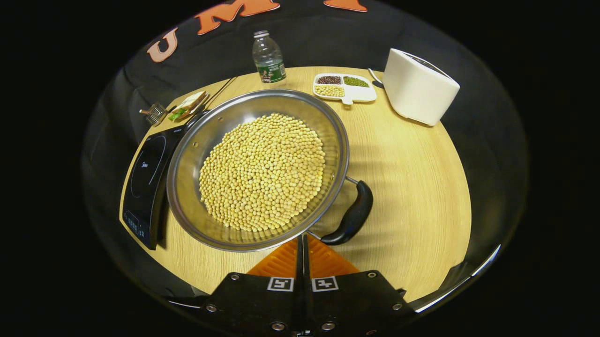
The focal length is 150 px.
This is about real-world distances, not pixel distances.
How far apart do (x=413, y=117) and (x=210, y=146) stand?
42.1 cm

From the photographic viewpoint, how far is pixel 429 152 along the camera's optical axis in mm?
211

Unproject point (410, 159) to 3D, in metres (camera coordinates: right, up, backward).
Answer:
(0.192, 0.026, -0.210)

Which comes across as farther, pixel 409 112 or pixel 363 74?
pixel 363 74

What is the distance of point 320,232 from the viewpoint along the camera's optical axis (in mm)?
177

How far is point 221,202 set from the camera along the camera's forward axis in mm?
197

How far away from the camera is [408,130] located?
242 millimetres

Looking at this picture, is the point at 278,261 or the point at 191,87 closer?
the point at 278,261

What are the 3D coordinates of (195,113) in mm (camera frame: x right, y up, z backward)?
(-329, 208, -347)

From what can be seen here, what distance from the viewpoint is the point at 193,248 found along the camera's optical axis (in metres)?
0.182

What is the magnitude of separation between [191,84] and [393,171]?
3.037 ft

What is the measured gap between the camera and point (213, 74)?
0.464 m

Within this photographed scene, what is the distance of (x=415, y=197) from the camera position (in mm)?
178

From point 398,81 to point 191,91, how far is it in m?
0.913

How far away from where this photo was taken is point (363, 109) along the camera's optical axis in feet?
0.927

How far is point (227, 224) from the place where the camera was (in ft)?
0.581

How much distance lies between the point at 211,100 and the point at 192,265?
1.789ft

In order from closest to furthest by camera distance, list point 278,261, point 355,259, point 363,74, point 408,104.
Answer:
point 278,261 → point 355,259 → point 408,104 → point 363,74

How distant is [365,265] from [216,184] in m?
0.254

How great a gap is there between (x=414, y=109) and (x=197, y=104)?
0.630m

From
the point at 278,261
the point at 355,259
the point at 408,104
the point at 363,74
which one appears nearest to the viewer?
the point at 278,261

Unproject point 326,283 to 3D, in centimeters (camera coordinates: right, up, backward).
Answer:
(1.4, -6.9, -6.0)

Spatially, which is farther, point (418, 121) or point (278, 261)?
point (418, 121)
